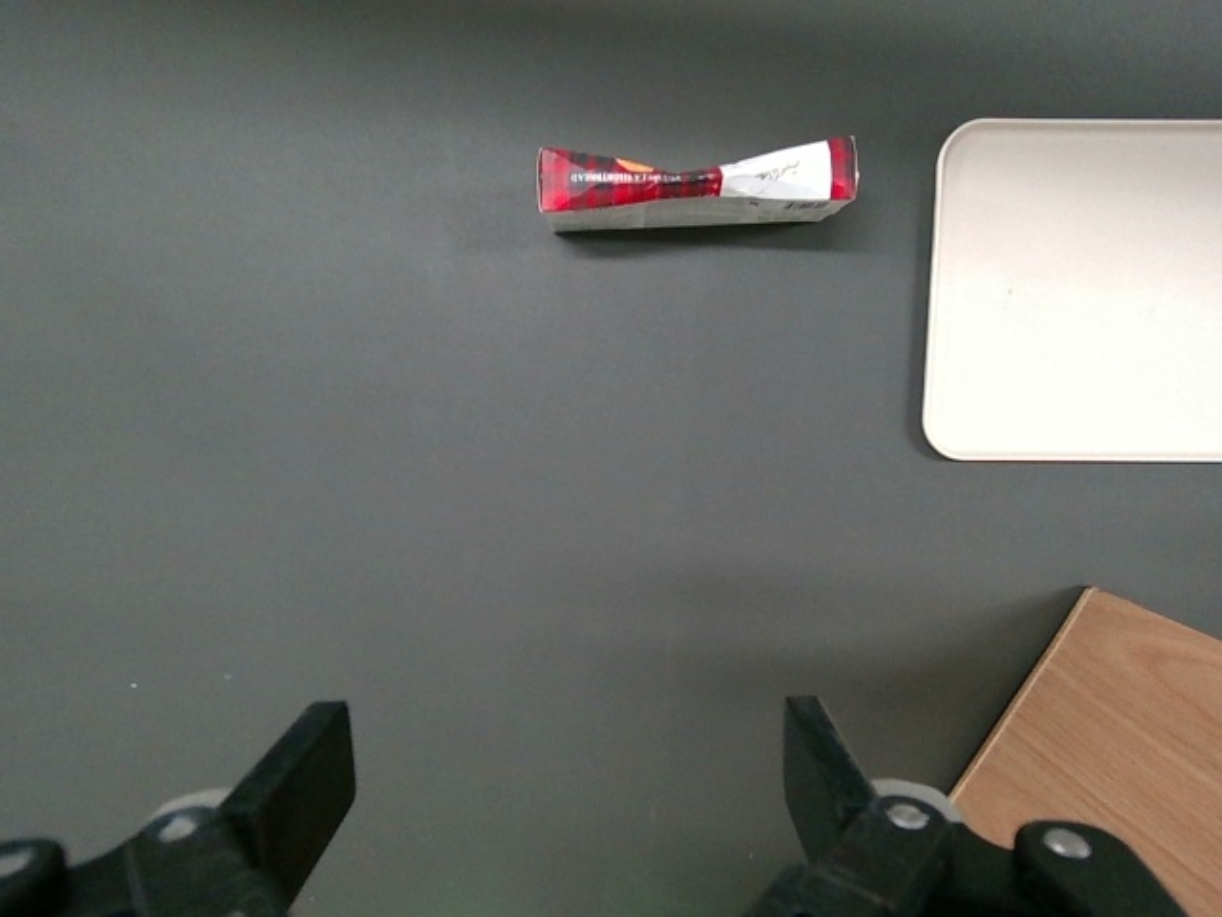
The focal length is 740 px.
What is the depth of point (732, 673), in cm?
64.2
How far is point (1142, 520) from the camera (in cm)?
62.0
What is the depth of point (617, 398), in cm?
61.1
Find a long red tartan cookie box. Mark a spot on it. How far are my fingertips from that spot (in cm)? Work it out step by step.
Where the fingertips would meet: pixel (561, 705), depth ~ 16.3 cm
Long red tartan cookie box: pixel (799, 182), depth ~ 48.7 cm
Ahead = object depth - fingertip depth = 48.7 - 16.3 = 32.4 cm
Right of the fingertips ~ 13.2 cm
Down from the fingertips ~ -24.1 cm
Straight-line distance = sqrt(ahead**2 + right**2 + down**2) = sqrt(32.4**2 + 13.2**2 + (-24.1)**2) = 42.5 cm
